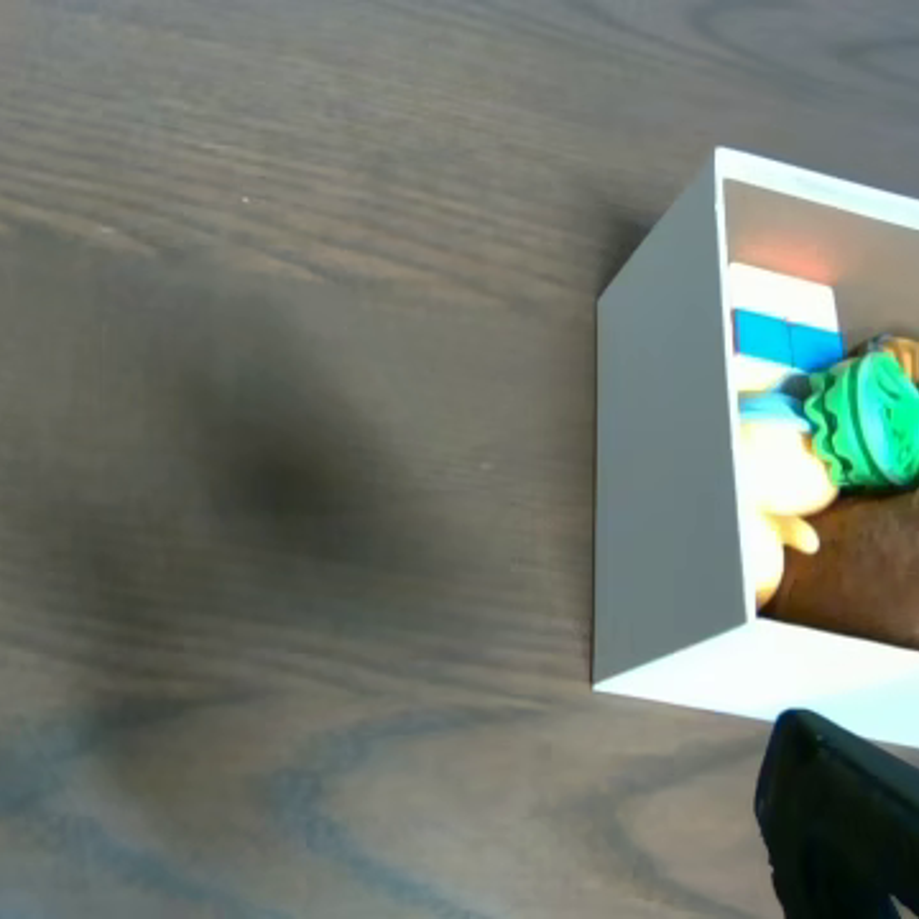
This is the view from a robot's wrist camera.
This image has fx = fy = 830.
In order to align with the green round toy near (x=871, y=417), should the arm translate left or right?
Right!

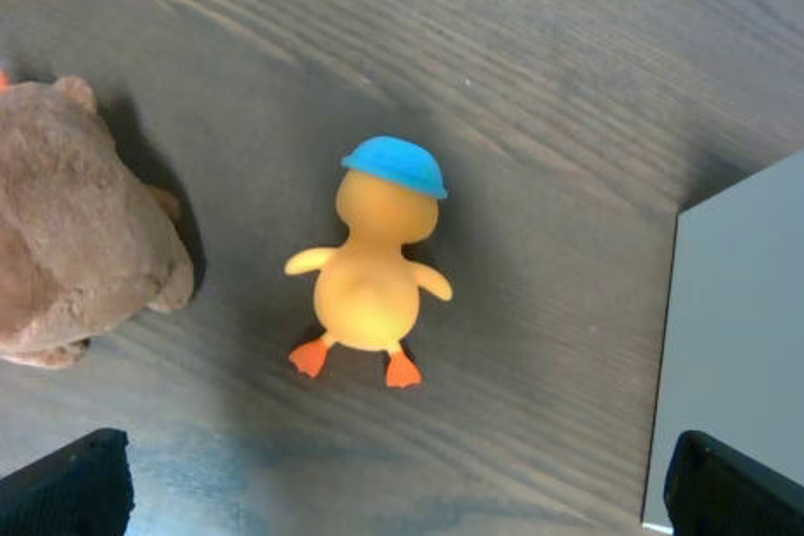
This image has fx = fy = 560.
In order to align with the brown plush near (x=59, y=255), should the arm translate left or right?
Left!

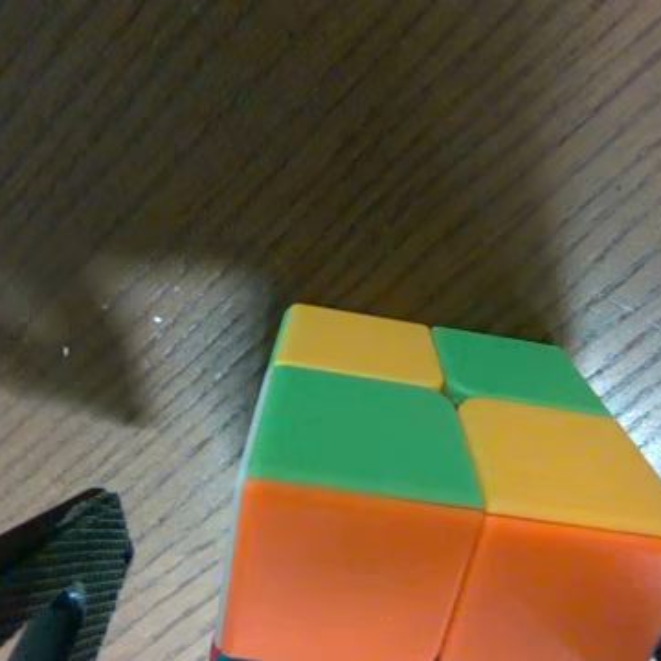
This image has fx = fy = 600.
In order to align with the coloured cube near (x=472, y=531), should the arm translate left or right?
Right!

